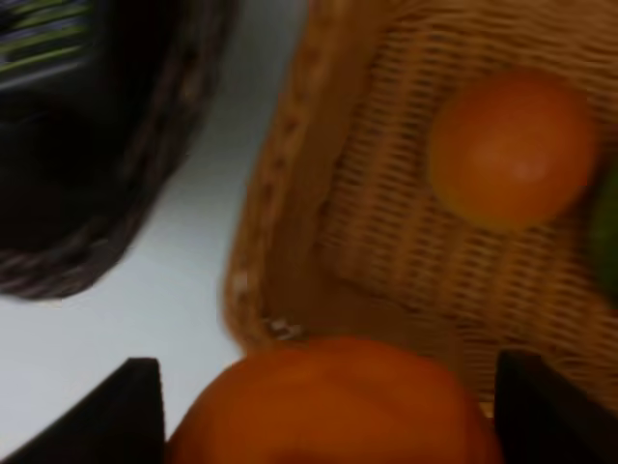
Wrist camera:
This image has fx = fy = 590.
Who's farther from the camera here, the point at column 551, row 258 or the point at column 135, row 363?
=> point at column 551, row 258
